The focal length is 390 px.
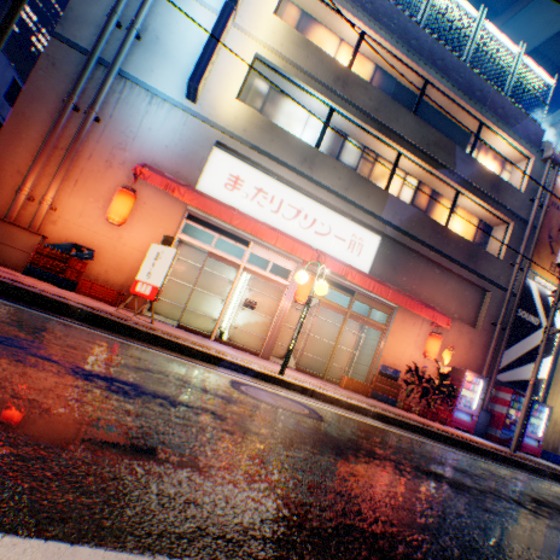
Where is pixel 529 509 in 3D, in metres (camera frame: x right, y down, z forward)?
(2.78, 2.57, 3.85)

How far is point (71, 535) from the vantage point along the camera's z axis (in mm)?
1135

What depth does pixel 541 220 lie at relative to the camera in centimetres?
1471

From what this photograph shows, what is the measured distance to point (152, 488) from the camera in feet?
5.18

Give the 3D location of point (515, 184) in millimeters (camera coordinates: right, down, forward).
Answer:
(9930, -3999, 15500)

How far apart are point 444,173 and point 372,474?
1330cm

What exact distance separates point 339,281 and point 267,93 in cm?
663

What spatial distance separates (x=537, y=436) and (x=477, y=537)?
14688 mm

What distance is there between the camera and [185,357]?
21.1 ft

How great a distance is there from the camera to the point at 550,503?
4.84 m

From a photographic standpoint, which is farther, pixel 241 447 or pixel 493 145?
pixel 493 145

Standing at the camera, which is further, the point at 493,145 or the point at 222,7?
the point at 493,145

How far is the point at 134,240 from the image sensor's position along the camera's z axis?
10.9 metres

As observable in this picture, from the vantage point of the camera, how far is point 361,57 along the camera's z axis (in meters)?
14.4

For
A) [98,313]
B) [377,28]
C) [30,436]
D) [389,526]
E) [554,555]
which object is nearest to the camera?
[30,436]

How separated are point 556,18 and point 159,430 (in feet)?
102

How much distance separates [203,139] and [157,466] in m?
11.0

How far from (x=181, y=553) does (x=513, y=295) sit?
16.5m

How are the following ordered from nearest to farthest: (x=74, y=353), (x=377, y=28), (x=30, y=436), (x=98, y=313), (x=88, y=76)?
(x=30, y=436)
(x=74, y=353)
(x=98, y=313)
(x=88, y=76)
(x=377, y=28)

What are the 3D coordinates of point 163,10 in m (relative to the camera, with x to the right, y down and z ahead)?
(-3.06, -7.28, 11.51)

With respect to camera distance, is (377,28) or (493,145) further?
(493,145)

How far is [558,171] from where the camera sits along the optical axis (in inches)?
593

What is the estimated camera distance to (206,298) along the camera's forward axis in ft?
43.2
